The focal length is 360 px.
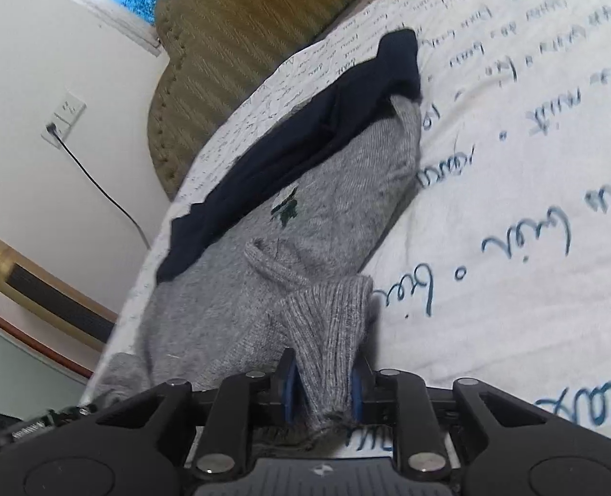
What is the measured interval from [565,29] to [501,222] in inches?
6.55

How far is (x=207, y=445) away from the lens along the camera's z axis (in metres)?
0.060

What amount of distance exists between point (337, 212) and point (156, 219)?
42.01 inches

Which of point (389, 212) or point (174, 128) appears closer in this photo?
point (389, 212)

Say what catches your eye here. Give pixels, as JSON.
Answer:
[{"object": "black cable", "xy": [90, 177]}]

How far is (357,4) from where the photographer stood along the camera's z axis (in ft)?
3.881

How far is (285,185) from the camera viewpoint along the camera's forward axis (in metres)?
0.337

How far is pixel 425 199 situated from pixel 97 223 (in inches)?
46.22

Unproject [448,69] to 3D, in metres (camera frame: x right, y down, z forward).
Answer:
(0.110, -0.142, 0.242)

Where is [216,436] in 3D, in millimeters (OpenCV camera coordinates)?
(-18, 37, 63)

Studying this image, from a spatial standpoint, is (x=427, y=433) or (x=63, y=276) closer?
(x=427, y=433)

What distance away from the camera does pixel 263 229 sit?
312 mm

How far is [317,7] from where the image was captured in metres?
1.142

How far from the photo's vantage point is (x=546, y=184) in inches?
4.83

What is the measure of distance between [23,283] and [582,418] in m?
1.147

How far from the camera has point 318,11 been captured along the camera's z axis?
3.763 ft

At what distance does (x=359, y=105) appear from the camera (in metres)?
0.291

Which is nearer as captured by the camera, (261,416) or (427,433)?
(427,433)
